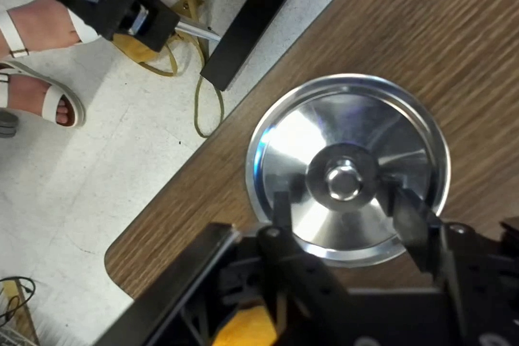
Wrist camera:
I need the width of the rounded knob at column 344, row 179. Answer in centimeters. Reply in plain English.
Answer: A grasp on the rounded knob at column 344, row 179 requires a jaw opening of about 1.7 centimeters.
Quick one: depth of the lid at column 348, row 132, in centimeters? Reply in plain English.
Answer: Looking through the camera, the lid at column 348, row 132 is about 17.1 centimeters away.
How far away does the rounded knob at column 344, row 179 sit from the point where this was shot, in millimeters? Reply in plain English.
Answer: The camera sees the rounded knob at column 344, row 179 at a depth of 171 millimeters.
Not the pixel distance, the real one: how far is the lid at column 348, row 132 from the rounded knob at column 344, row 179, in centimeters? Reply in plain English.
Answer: As the crow flies, the lid at column 348, row 132 to the rounded knob at column 344, row 179 is 2.3 centimeters.
